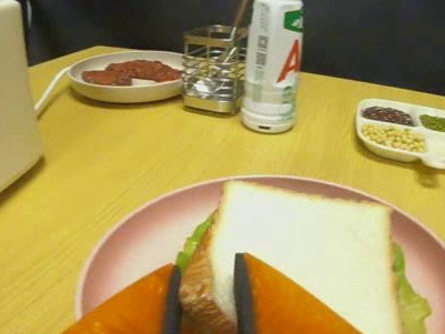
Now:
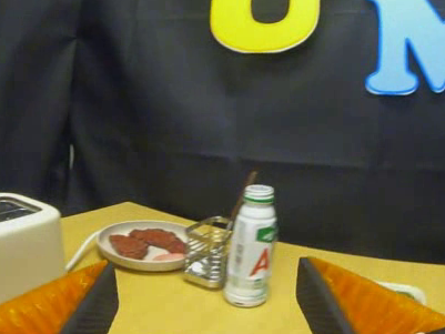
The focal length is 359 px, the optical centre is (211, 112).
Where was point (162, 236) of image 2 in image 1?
[146, 66]
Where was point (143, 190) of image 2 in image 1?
[115, 28]
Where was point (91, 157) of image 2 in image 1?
[51, 5]
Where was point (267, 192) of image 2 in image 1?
out of view
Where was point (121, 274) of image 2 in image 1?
[104, 111]
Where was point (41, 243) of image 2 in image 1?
[0, 39]
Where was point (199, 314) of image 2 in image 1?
[218, 146]
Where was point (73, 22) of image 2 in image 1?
out of view
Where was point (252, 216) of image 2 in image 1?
out of view
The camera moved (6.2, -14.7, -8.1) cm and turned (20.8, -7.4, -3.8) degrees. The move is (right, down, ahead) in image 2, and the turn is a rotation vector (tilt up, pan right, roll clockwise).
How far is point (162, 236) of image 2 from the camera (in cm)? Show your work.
In image 1: (146, 66)
Lens distortion: too large to triangulate
Estimated depth ≈ 64.5 cm
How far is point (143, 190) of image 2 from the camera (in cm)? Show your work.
In image 1: (115, 28)
Lens distortion: too large to triangulate
Estimated depth ≈ 90.7 cm
